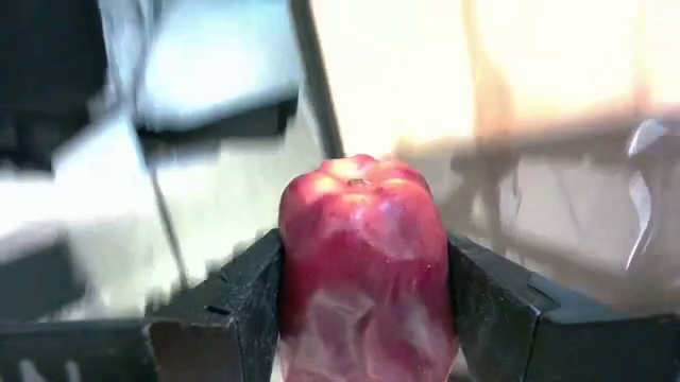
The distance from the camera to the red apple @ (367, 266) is eight centimetres.
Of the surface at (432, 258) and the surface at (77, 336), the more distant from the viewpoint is the surface at (432, 258).
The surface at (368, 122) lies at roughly twenty-six centimetres from the camera.
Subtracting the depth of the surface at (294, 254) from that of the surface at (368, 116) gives seventeen centimetres.
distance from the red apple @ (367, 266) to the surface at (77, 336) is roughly six centimetres
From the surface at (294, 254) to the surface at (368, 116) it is nineteen centimetres.
